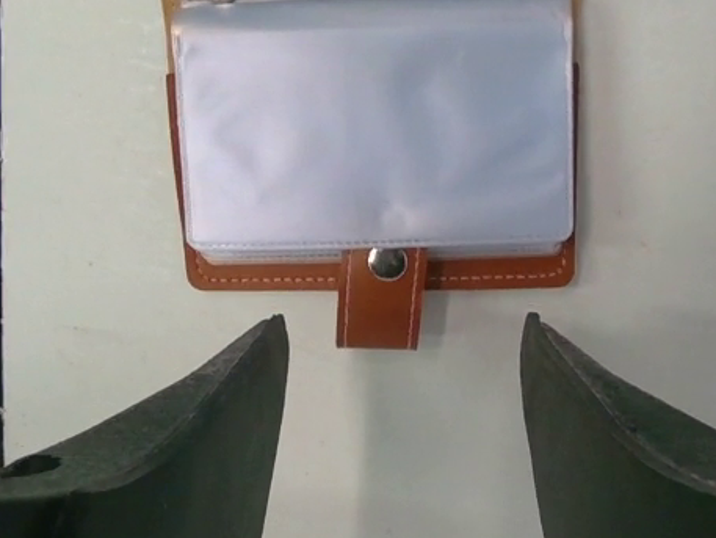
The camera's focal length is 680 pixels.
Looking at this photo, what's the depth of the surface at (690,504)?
5.9 centimetres
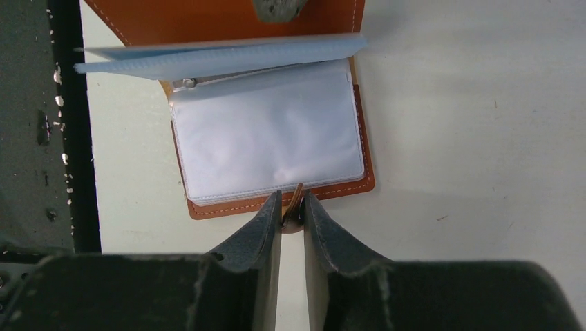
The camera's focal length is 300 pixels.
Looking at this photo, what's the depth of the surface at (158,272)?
3.2 centimetres
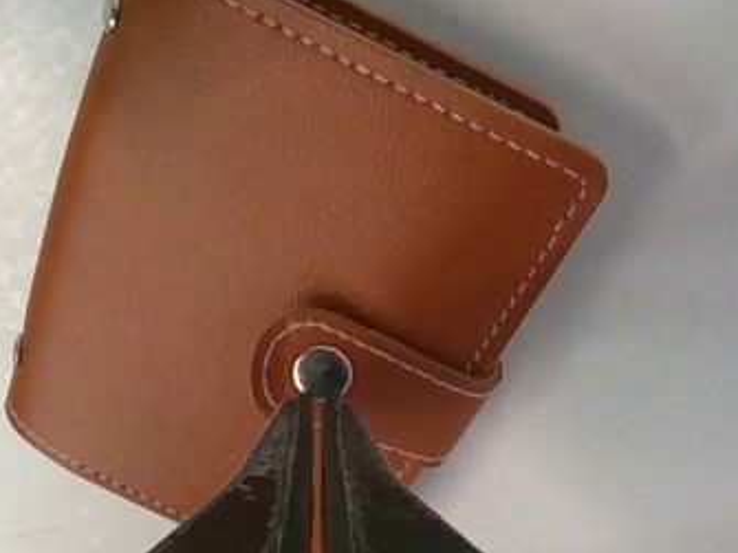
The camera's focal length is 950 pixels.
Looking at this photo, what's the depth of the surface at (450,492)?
19.0 centimetres
